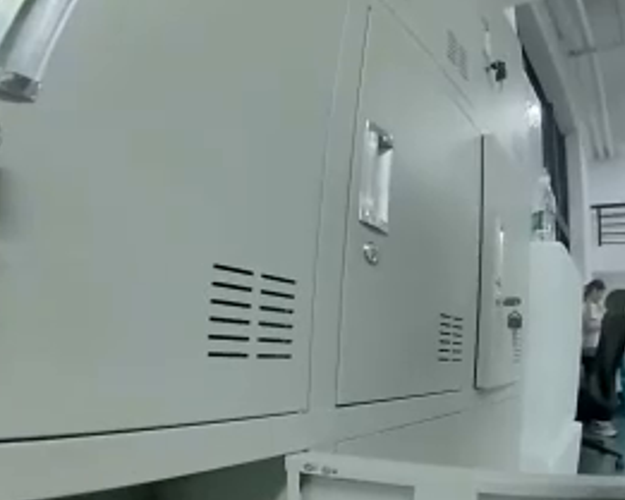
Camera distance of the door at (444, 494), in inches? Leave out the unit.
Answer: 7.7
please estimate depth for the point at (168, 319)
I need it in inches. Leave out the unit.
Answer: 8.3
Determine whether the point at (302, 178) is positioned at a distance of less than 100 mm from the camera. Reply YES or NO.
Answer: NO
